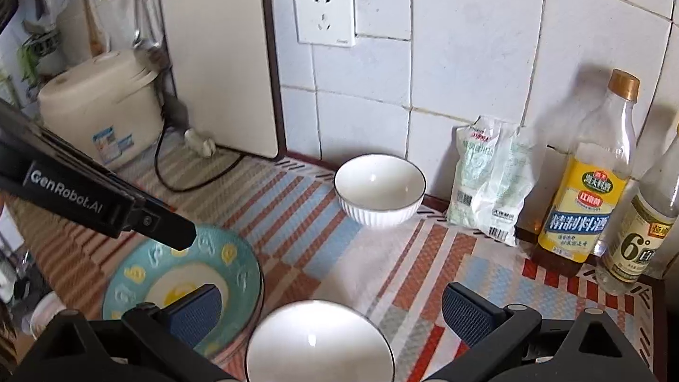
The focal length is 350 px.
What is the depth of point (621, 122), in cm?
26.0
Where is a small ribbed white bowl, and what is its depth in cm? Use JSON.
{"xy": [380, 190], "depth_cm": 48.5}
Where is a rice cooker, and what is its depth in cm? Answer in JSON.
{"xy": [101, 105], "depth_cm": 52.9}
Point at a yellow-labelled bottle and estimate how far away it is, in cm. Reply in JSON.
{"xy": [598, 169], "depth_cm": 28.4}
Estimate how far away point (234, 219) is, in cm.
49.7
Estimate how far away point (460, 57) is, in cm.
36.8
